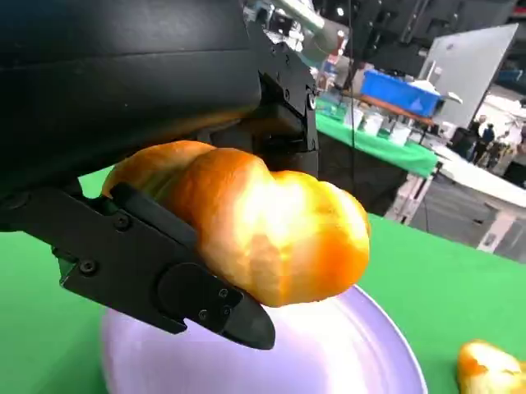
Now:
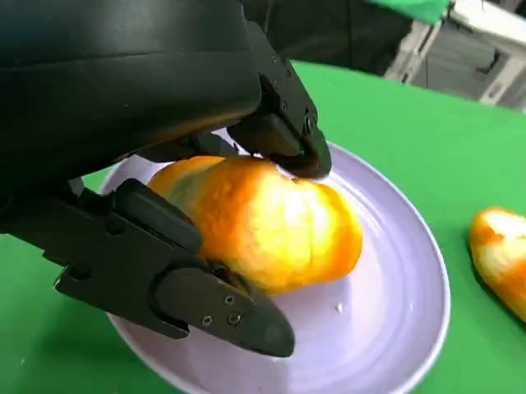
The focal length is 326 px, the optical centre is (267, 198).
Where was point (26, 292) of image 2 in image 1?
[34, 356]
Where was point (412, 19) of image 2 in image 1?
[407, 171]
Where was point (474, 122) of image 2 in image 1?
[463, 263]
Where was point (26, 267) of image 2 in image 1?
[40, 333]
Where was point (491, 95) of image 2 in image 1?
[486, 244]
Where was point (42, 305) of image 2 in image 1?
[44, 371]
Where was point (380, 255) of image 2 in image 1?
[366, 373]
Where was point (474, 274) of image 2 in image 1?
out of view
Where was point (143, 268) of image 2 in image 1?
on the gripper
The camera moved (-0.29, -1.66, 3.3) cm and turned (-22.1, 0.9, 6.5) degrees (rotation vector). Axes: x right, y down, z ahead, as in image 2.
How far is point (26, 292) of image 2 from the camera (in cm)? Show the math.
Same point in image 1: (34, 356)
Lens distortion: small
Corrected for the turn = (34, 356) rotated by (22.1, -0.9, -6.5) degrees = (64, 243)
Shift in y = 243 - 292 = -49 px
Pixels from centre = 243 - 198 = 45 px
Depth = (focal length · move down - pixels from centre · move ahead) / shift = (326 · (-1.66) - 45 · 3.3) / (-49) = (-541.16 - 148.5) / (-49) = -689.66 / (-49) = 14.1 cm
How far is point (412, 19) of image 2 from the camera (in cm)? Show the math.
Same point in image 1: (407, 171)
Lens distortion: small
Corrected for the turn = (407, 171) rotated by (22.1, -0.9, -6.5) degrees = (406, 16)
Shift in x = 406 - 412 = -6 px, too small to triangulate
Depth by eye ≈ 81.4 cm
